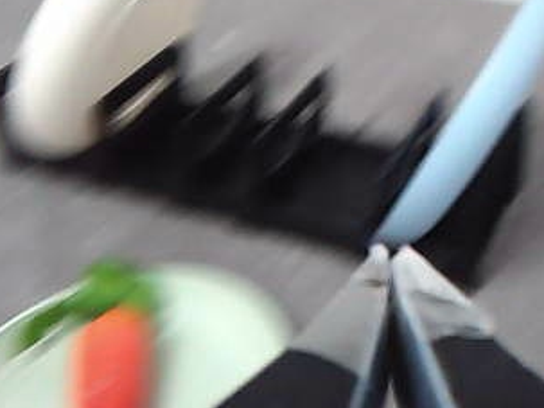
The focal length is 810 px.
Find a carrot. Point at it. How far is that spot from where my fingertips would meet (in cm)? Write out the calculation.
Where the fingertips would meet: at (392, 274), depth ≈ 13.4 cm
Carrot: at (110, 380), depth ≈ 43.7 cm
Forward = object depth - fingertip depth = 43.7 - 13.4 = 30.3 cm
Right of the fingertips ≈ -15.2 cm
Down from the fingertips ≈ 11.5 cm
Total distance = √(forward² + right² + down²) = √(30.3² + (-15.2)² + 11.5²) = 35.8 cm
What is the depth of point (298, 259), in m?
0.556
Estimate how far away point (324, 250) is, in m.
0.562
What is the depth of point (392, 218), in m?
0.470
